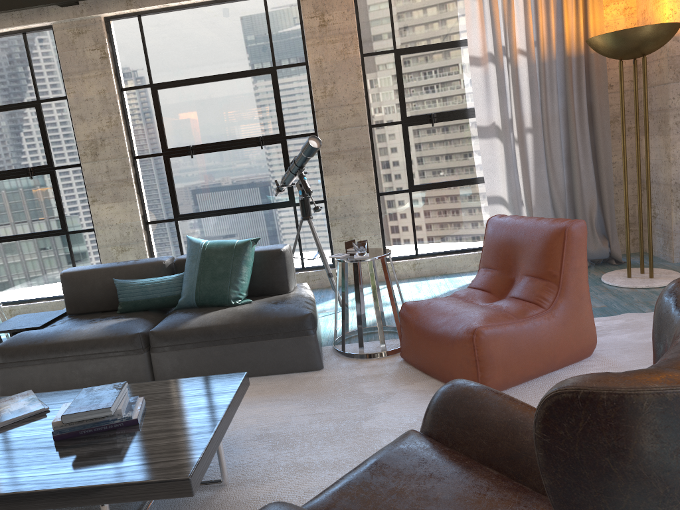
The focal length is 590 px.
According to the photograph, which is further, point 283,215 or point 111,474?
point 283,215

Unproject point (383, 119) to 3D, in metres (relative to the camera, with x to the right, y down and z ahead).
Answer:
(0.40, -1.24, 5.36)

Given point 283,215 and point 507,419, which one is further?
point 283,215

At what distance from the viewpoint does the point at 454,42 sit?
5.19 metres

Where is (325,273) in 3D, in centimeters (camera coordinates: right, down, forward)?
(-14, 18, 559)

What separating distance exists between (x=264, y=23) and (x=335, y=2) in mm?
656

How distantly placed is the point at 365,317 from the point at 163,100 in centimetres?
292

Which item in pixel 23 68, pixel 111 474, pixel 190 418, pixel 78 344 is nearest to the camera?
pixel 111 474

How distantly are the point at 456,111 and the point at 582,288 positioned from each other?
2645mm

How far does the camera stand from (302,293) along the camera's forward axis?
3.98 metres

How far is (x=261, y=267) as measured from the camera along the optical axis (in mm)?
3980

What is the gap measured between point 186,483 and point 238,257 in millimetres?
2052

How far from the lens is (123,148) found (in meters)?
5.46

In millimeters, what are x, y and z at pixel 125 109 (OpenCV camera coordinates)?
(-1989, -1343, 5452)

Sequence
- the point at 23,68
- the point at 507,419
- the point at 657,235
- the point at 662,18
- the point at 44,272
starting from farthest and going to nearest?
the point at 44,272
the point at 23,68
the point at 657,235
the point at 662,18
the point at 507,419

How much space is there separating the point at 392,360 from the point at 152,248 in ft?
10.3

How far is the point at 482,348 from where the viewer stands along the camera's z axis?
285cm

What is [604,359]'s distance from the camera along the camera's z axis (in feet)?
10.3

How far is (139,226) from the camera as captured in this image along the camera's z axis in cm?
560

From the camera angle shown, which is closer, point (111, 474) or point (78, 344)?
point (111, 474)

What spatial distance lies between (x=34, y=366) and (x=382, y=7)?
3.96 metres

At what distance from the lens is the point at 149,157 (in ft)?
18.1

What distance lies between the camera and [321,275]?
18.3 ft
